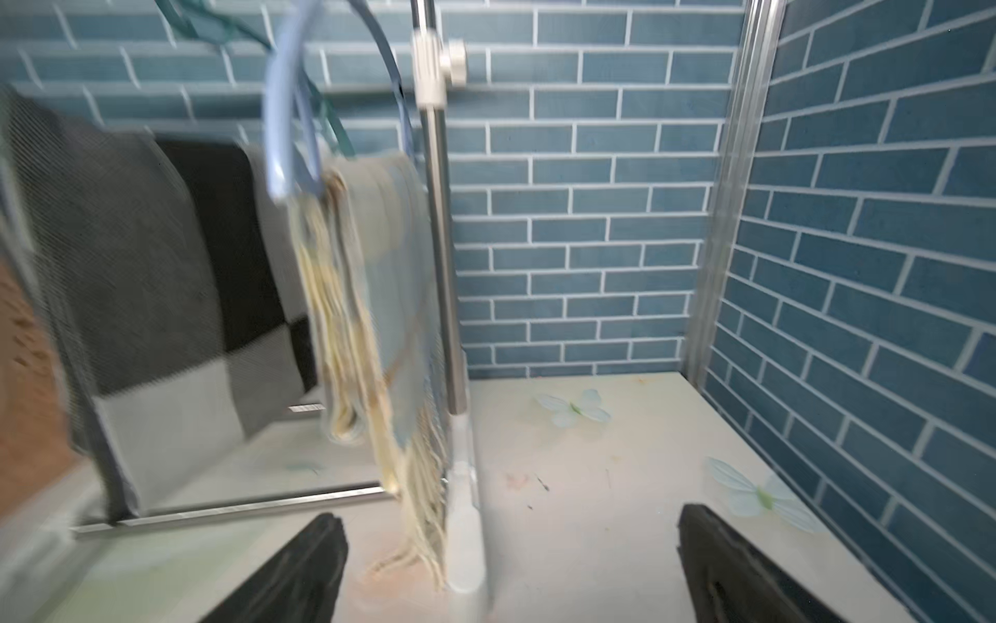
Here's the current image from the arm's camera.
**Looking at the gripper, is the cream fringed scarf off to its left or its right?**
Left

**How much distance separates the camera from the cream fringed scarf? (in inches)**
Approximately 8.2 inches

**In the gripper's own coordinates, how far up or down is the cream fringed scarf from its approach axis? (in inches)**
Up 1.5 inches

